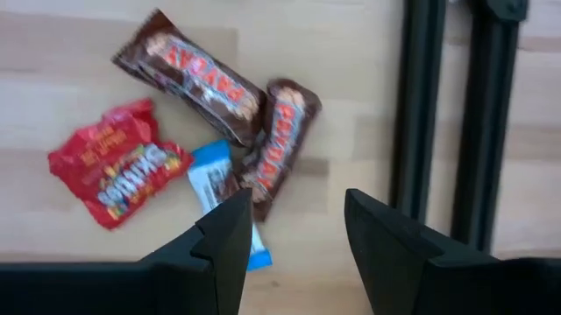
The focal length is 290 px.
Query: I'm aiming for the brown candy bar located at (x=160, y=58): left or right from here?
A) left
B) right
Result: A
Query: Given the gripper's current pointing direction, how far ahead of the fingertips is the brown candy bar located at (x=160, y=58)?
A) 8.7 cm
B) 2.6 cm
C) 4.8 cm
D) 1.4 cm
Result: A
Query: Work out how far left or right the red candy is from the claw.
A) 11.7 cm to the left
B) 11.7 cm to the right
Result: A
Query: In the direction the gripper is pointing, how far off is the red candy?
A) 10.6 cm
B) 7.3 cm
Result: B
Query: up/down in my cam frame to face the brown candy bar located at (x=160, y=58)
A) up
B) down
Result: A
